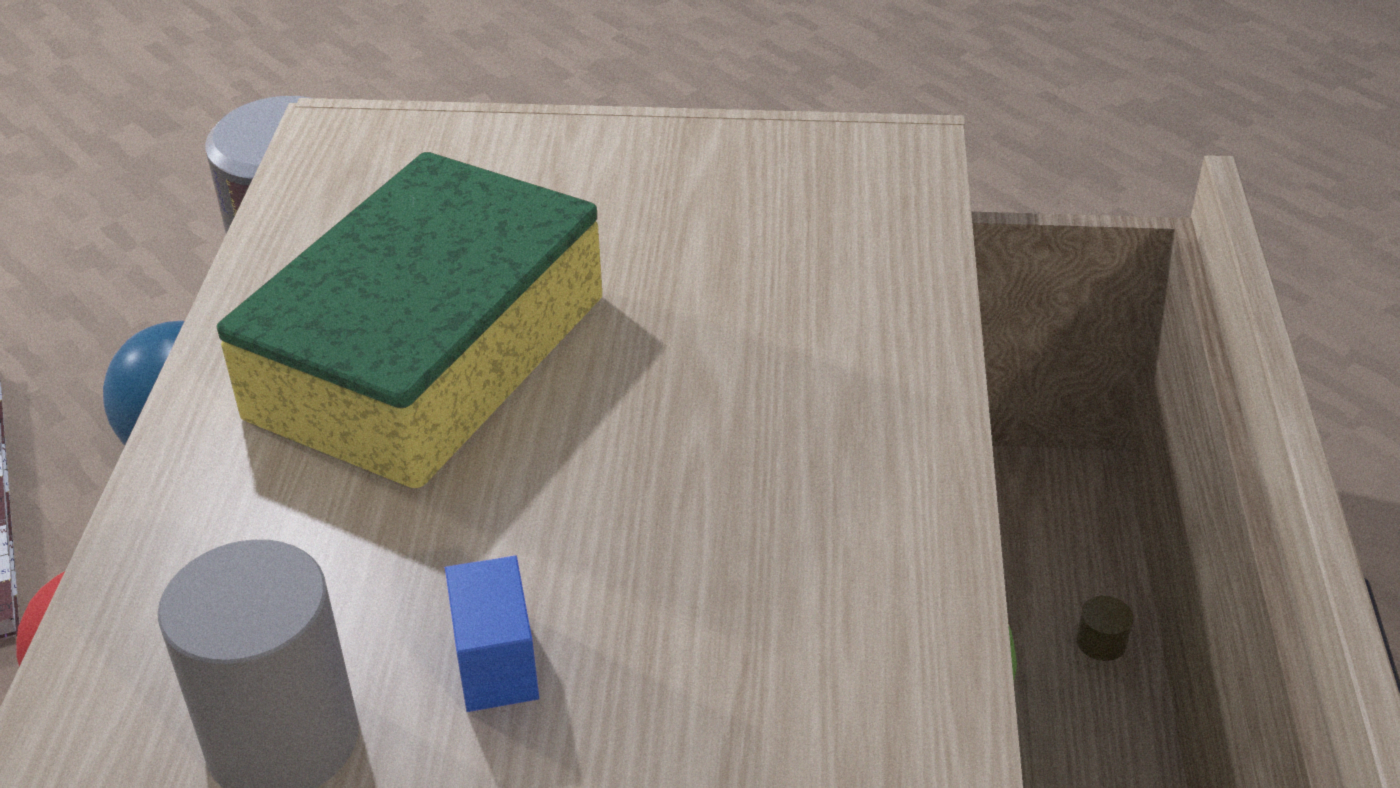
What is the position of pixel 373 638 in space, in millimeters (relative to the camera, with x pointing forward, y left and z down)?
(472, 92, 69)

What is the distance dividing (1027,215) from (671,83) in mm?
387

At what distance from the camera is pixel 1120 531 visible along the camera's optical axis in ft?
2.369

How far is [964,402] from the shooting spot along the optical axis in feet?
1.784

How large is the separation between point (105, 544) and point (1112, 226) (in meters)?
0.405

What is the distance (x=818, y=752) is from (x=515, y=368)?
17.2cm

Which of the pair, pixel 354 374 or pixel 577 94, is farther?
pixel 577 94

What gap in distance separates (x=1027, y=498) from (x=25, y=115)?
2.120 feet

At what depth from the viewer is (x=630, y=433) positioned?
1.754 ft

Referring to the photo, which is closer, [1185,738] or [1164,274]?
[1185,738]

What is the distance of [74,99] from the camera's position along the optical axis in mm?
1018

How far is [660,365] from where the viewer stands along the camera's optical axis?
560 millimetres

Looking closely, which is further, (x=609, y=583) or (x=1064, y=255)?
(x=1064, y=255)

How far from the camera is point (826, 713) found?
45.0cm

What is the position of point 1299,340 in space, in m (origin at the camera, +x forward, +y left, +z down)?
(0.832, -0.298, -0.027)

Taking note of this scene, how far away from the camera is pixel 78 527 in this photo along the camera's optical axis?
74.5 centimetres

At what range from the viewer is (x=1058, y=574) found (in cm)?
70.4
